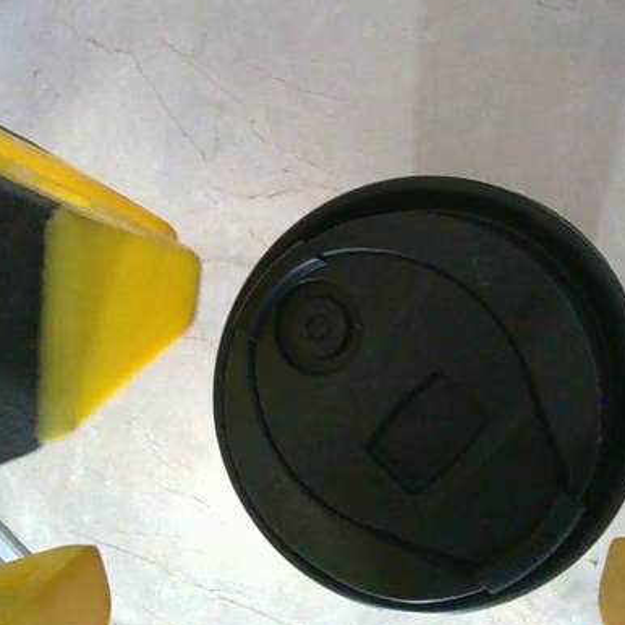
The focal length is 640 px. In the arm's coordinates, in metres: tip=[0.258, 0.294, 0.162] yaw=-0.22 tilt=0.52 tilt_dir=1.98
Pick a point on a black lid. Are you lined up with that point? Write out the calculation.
Black lid: at (431, 410)
Where the gripper would land: (396, 524)
Error right in the image: about 0.007 m
Error up in the image: about 0.021 m
Image right, in the arm's axes = (cos(yaw), sin(yaw)) = (cos(-0.22), sin(-0.22)) = (0.976, -0.218)
Image up, in the arm's axes = (-sin(yaw), cos(yaw)) = (0.218, 0.976)
Move = error right * image right + error up * image up = 0.007 * (0.976, -0.218) + 0.021 * (0.218, 0.976) = (0.011, 0.019) m
Goal = tip + move = (0.258, 0.294) + (0.011, 0.019) = (0.269, 0.313) m
Distance to move = sqrt(0.011^2 + 0.019^2) = 0.022 m
Lined up (within 0.02 m)? 0.022 >= 0.02, so no
